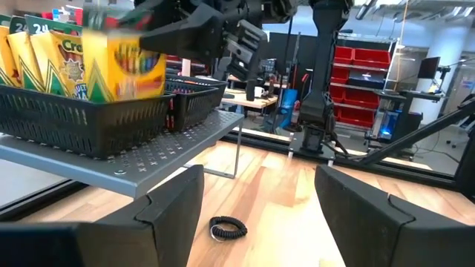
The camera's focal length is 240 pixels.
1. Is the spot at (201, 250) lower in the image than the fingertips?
Yes
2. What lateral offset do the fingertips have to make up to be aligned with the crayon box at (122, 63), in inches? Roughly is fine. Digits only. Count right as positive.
-4
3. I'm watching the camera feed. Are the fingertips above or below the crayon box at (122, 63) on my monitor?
Below
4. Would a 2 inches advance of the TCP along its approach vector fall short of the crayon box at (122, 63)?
Yes
